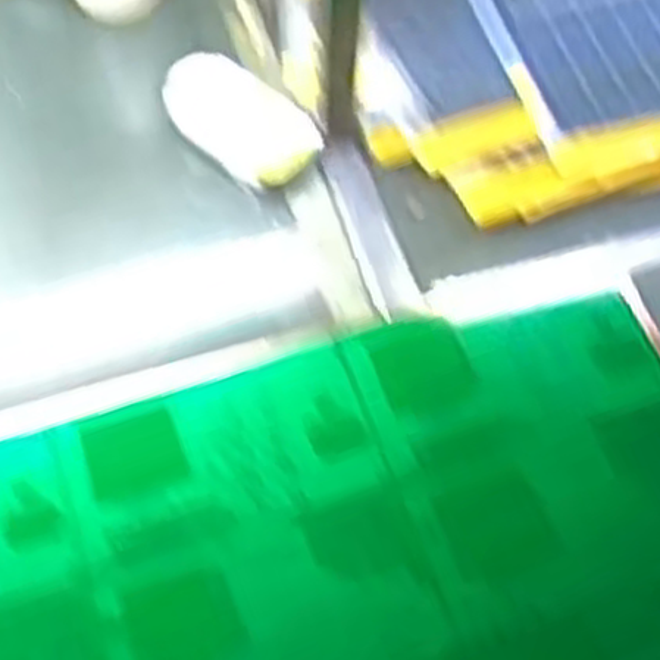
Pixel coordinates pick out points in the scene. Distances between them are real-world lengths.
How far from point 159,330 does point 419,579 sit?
23.9cm

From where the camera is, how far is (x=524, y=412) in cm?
72.3

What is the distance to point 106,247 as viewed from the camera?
0.770 meters

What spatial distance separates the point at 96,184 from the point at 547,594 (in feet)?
1.402

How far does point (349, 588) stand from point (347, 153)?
32.4cm

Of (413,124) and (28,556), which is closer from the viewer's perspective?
(28,556)

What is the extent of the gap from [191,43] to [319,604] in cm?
45.9

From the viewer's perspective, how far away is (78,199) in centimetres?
79.7

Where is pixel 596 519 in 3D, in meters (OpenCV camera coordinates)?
(0.164, 0.117, 0.682)

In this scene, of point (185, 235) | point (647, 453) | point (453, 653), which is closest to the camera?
point (453, 653)

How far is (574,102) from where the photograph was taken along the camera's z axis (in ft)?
2.800

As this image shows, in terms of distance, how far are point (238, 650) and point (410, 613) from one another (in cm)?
10.5

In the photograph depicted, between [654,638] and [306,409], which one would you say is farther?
[306,409]

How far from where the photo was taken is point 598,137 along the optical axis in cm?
82.0

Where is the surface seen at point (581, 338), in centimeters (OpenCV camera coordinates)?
(17.1, 0.6, 75.4)

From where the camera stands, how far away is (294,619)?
649 mm

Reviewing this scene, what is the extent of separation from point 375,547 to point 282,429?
0.325 ft

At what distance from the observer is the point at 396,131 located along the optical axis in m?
0.824

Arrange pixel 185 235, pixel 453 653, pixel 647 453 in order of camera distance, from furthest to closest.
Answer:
pixel 185 235 > pixel 647 453 > pixel 453 653

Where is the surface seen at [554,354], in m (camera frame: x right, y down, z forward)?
(0.151, 0.017, 0.748)

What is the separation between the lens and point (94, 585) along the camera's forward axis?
2.132 ft

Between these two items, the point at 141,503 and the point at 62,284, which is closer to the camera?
the point at 141,503

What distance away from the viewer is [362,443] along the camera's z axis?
2.339ft
